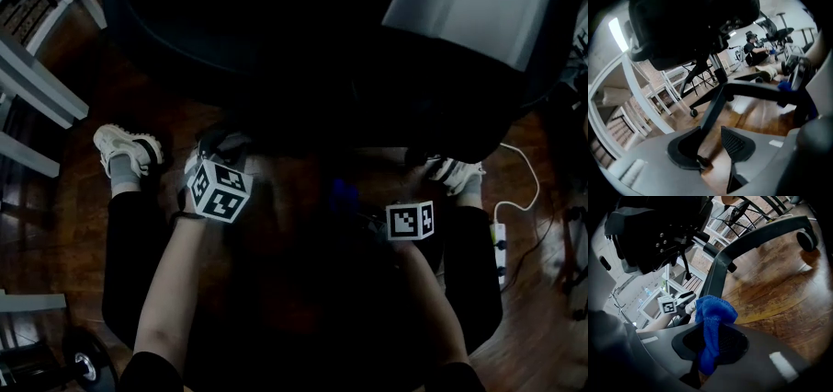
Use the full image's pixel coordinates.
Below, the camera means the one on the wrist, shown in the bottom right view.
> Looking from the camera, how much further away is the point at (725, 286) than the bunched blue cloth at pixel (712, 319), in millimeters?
About 309 millimeters.
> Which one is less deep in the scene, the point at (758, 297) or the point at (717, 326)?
The point at (717, 326).
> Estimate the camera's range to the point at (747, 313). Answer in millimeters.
About 147 millimeters.
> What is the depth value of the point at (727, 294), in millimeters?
About 309 millimeters.
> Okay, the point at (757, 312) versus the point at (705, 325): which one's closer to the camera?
The point at (705, 325).
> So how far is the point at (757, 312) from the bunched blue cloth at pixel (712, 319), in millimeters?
About 121 millimeters.
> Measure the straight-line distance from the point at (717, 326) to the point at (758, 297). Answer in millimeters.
About 143 millimeters.
